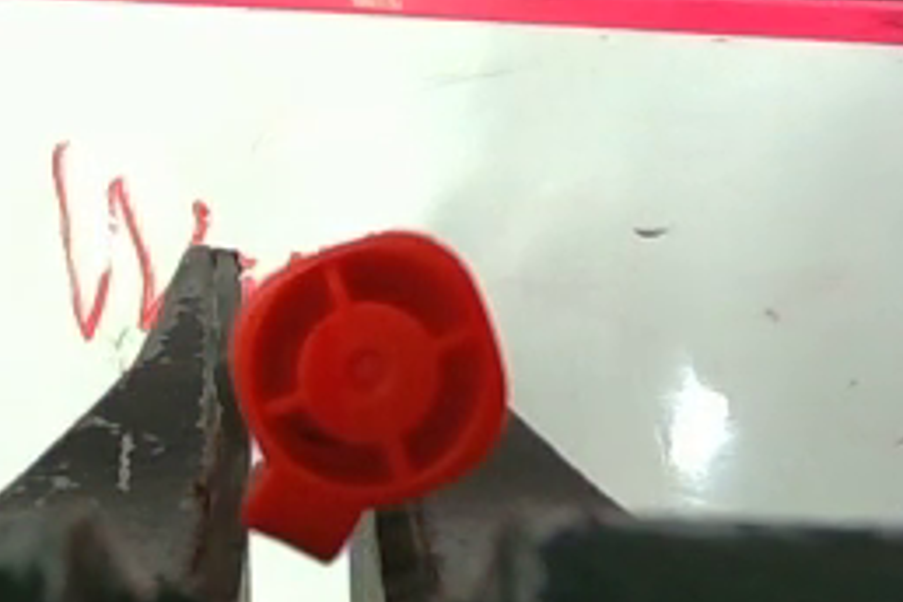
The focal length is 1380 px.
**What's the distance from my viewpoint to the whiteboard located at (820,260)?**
About 19.2 centimeters.

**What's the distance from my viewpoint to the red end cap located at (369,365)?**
About 8.2 centimeters.

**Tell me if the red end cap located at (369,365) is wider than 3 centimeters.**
No.

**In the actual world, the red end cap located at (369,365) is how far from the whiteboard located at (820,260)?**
About 12.9 centimeters.

